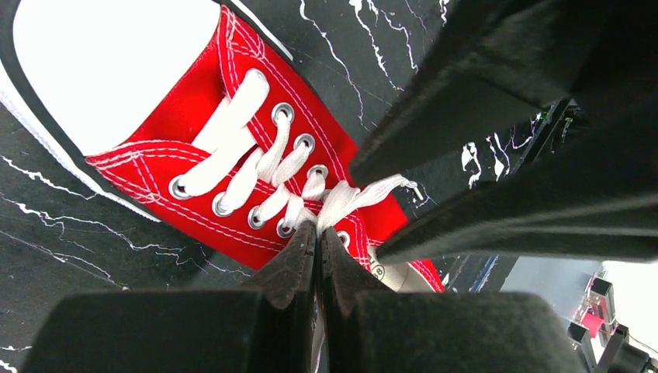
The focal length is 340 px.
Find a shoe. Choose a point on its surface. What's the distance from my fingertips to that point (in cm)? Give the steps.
Where the fingertips would meet: at (317, 230), depth: about 14.9 cm
Shoe: at (223, 157), depth: about 12.1 cm
Forward = object depth - fingertip depth = 12.1 - 14.9 = -2.8 cm
Right of the fingertips: about -3.4 cm
Down from the fingertips: about -2.9 cm
Distance = sqrt(forward^2 + right^2 + down^2) = sqrt((-2.8)^2 + (-3.4)^2 + (-2.9)^2) = 5.3 cm
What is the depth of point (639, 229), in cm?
7.7
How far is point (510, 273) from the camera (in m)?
0.408
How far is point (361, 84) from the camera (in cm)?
20.5
